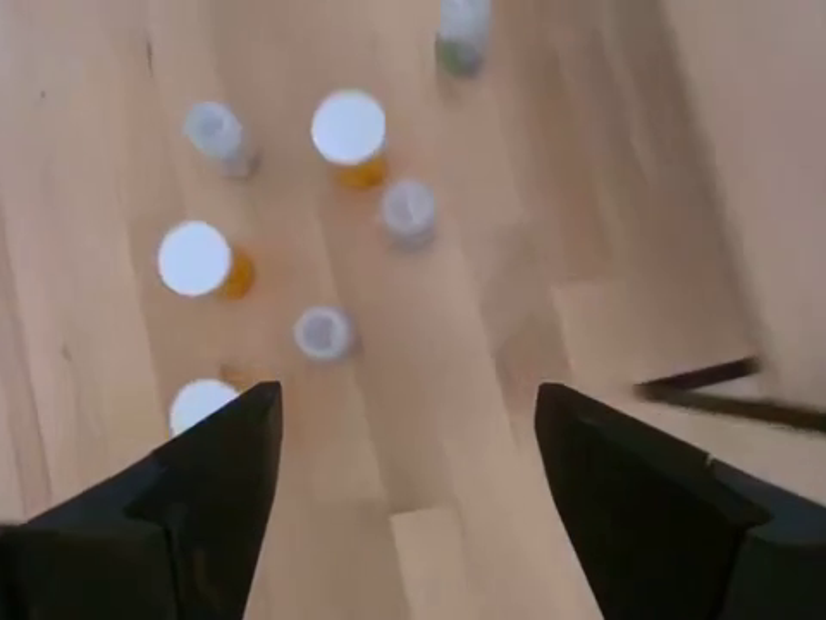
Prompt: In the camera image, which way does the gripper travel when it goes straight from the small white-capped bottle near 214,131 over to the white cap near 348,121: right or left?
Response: right

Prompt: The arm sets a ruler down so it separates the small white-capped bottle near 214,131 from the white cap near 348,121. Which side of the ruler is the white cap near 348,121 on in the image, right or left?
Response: right

